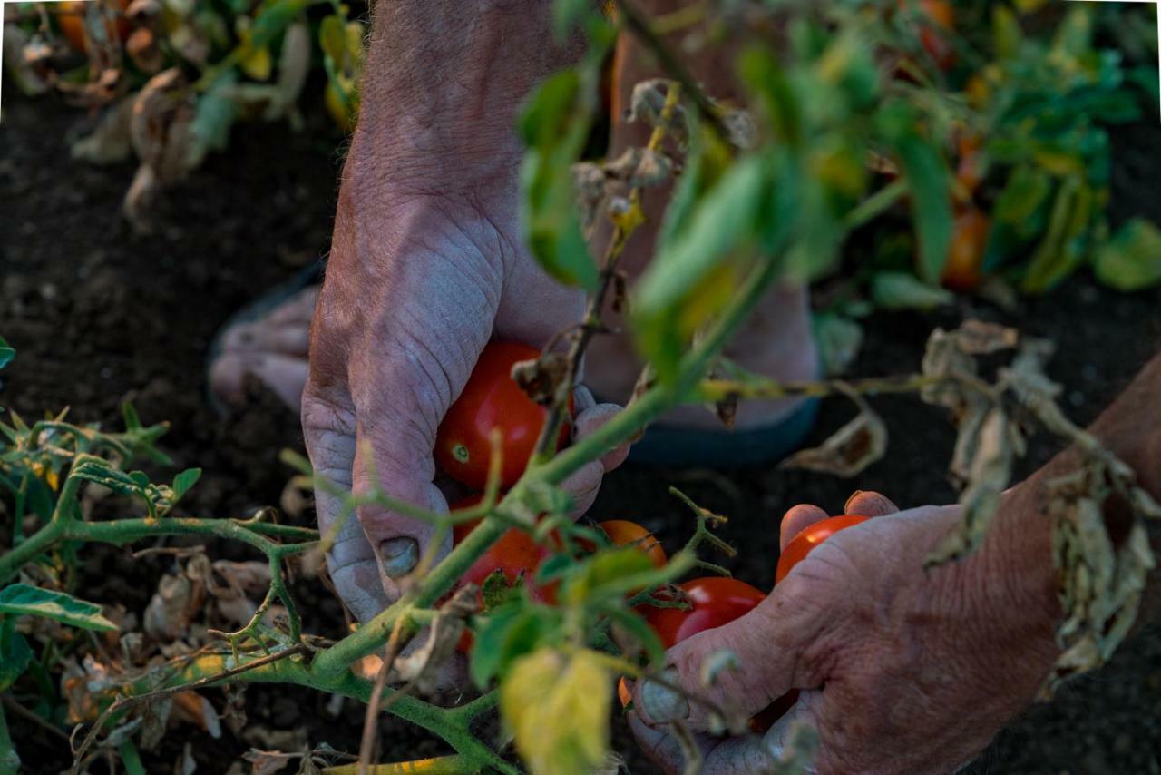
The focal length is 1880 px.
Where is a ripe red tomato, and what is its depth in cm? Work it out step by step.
Position in the image: (709, 616)
Endpoints: (679, 585), (784, 713)
Size in the image = sqrt((784 - 679)**2 + (713 - 585)**2) = 166 px
True size ~ 6.5 cm
Distance = focal length * true size / size in the image = 1880 * 6.5 / 166 = 73.6 cm
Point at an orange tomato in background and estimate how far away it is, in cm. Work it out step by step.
Position in the image: (967, 250)
Endpoints: (959, 290), (975, 207)
Size in the image = sqrt((975 - 959)**2 + (290 - 207)**2) = 85 px
True size ~ 5.6 cm
Distance = focal length * true size / size in the image = 1880 * 5.6 / 85 = 123.9 cm
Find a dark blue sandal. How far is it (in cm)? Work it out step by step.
Position in the image: (726, 443)
Endpoints: (629, 456), (813, 426)
Size in the image = sqrt((813 - 629)**2 + (456 - 426)**2) = 186 px
True size ~ 11.1 cm
Distance = focal length * true size / size in the image = 1880 * 11.1 / 186 = 112.2 cm
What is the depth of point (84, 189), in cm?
120.6
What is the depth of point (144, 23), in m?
1.125
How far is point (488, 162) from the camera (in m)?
0.791
